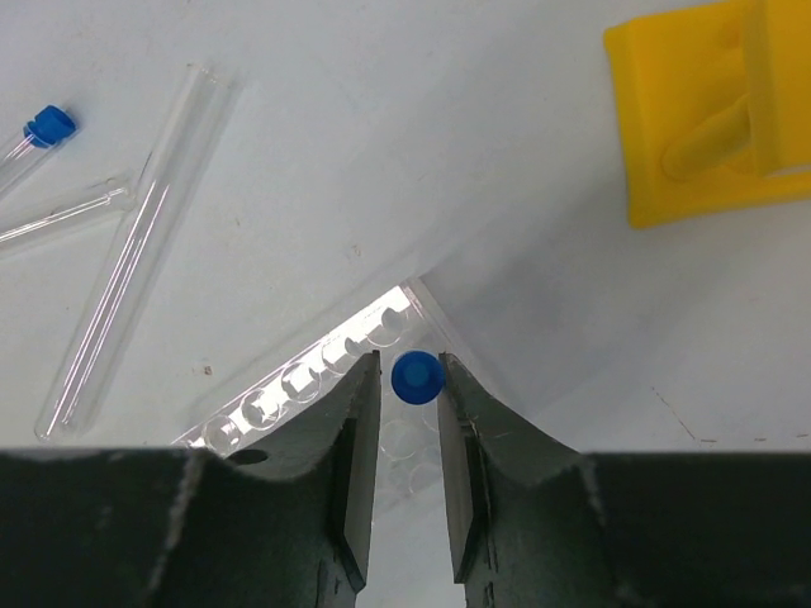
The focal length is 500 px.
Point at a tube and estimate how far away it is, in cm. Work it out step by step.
Location: (175, 164)
Edges: (56, 439), (215, 75)
Span in the image = √((215 − 56)² + (439 − 75)²) = 397 px
True span ≈ 18.3 cm
Distance = focal length × true span ÷ span in the image = 500 × 18.3 ÷ 397 = 23.0 cm
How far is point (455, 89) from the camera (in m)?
0.202
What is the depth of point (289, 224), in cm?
21.2
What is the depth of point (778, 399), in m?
0.192
